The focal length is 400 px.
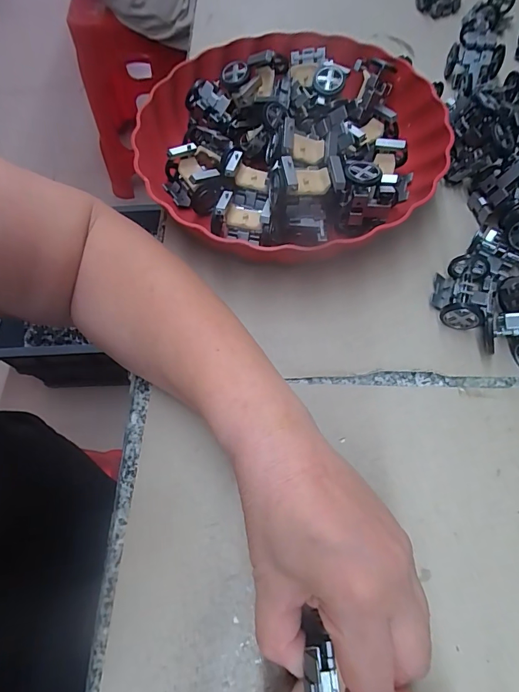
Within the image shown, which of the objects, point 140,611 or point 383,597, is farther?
point 140,611

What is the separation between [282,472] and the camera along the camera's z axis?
0.584ft

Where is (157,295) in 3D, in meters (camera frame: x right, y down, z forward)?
(-0.060, -0.030, 0.235)

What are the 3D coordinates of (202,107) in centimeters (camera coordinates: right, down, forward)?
(-5.2, -21.6, 36.1)

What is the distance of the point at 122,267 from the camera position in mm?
245

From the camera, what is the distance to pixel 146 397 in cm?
28.0

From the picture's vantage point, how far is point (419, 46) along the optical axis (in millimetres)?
481

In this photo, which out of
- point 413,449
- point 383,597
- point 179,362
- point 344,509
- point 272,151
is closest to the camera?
point 383,597

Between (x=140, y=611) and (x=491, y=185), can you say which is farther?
(x=491, y=185)

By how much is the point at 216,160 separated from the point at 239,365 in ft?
0.72

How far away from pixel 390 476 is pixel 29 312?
0.819 feet

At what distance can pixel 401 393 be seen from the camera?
0.28 m

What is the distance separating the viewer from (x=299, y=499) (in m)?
0.17

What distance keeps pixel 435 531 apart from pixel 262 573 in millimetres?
119

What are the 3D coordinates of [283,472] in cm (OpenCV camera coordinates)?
(1.1, 5.7, 17.8)

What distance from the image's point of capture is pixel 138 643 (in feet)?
0.72

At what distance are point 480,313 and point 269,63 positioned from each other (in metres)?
0.27

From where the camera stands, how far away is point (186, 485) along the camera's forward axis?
0.25 m

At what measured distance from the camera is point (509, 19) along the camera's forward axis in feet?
1.43

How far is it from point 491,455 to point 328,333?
13.1 cm

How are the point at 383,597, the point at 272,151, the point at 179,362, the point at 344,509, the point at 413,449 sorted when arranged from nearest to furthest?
the point at 383,597, the point at 344,509, the point at 179,362, the point at 413,449, the point at 272,151

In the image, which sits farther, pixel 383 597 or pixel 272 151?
pixel 272 151

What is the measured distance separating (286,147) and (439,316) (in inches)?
6.51
